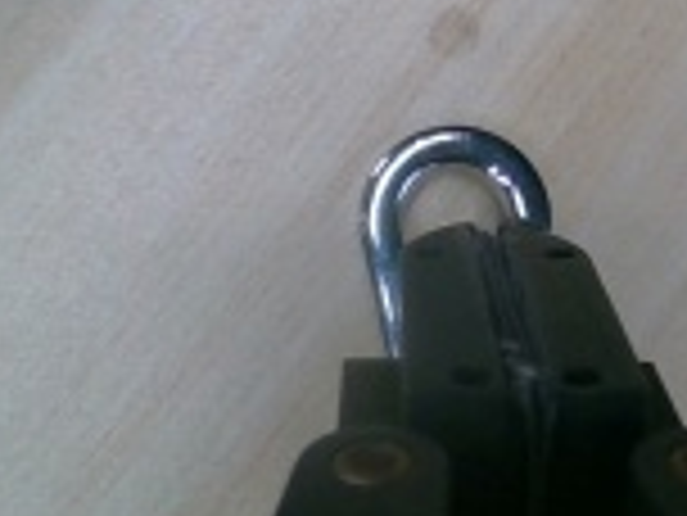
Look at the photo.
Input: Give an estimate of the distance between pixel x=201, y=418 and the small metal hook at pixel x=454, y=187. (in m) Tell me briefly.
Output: Straight line: 0.043 m.
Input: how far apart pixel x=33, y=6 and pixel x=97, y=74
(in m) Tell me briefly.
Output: Around 0.011 m.
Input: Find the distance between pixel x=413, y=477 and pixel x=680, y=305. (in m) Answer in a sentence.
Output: The distance is about 0.066 m.
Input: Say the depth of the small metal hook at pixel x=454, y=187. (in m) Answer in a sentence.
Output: It's about 0.124 m away.
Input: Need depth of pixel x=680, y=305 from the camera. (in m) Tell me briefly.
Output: 0.125 m or so.
